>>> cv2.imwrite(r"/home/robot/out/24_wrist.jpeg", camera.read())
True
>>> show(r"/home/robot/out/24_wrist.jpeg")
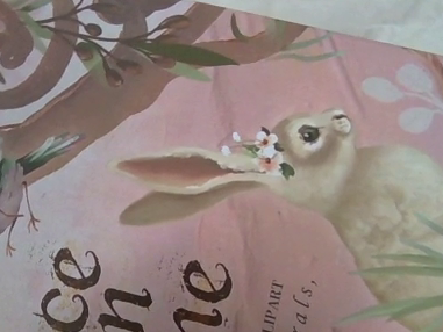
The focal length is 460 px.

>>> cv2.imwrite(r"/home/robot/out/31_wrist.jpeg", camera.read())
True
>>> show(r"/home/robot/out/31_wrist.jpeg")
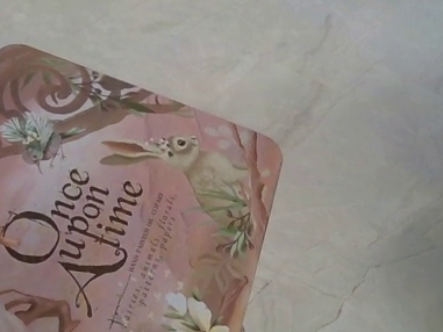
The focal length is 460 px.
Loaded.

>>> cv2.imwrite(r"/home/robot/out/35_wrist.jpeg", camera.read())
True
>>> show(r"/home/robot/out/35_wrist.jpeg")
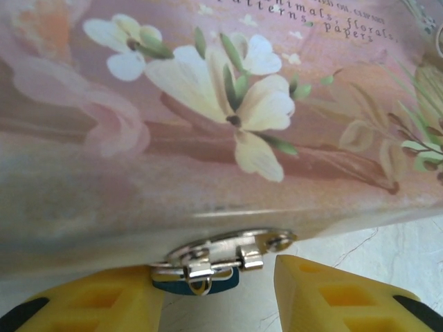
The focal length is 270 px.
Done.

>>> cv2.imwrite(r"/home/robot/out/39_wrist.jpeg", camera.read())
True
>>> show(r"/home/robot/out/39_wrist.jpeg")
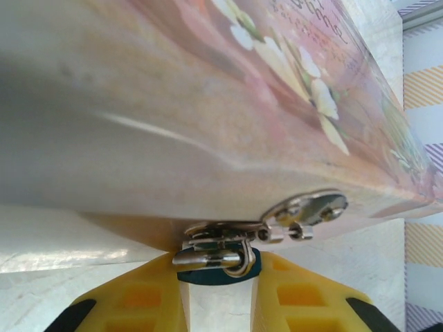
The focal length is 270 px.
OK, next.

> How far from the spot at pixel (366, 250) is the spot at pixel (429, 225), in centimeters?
27.9
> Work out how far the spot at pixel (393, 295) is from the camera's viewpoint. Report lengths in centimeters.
49.5
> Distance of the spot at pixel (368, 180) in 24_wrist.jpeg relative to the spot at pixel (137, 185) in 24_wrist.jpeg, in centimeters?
5.1
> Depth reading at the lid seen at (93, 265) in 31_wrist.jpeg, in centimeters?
20.8
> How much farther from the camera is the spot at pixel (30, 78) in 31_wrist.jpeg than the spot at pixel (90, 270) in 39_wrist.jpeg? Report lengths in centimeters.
9.8
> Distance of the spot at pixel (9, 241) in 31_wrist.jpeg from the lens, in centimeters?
20.2
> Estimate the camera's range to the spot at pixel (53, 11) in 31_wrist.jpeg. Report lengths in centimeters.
39.8
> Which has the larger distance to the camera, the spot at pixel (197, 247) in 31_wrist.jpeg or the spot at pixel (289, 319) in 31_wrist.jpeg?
spot at pixel (289, 319) in 31_wrist.jpeg
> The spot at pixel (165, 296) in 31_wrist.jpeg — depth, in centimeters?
21.0
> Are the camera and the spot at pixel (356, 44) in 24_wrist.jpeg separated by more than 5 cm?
yes
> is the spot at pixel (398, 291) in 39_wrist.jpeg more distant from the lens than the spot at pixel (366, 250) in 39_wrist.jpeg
yes
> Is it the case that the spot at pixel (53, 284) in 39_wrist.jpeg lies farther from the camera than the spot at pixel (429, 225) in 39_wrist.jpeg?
no
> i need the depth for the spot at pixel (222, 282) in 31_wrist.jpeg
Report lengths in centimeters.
22.2
